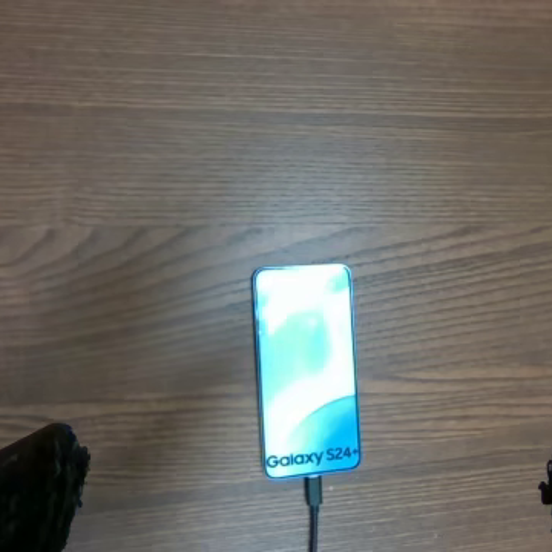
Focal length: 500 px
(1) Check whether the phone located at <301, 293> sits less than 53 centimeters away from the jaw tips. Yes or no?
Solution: yes
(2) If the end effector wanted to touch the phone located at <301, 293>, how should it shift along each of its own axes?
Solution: 1.8 centimeters left, 10.6 centimeters down and 26.4 centimeters forward
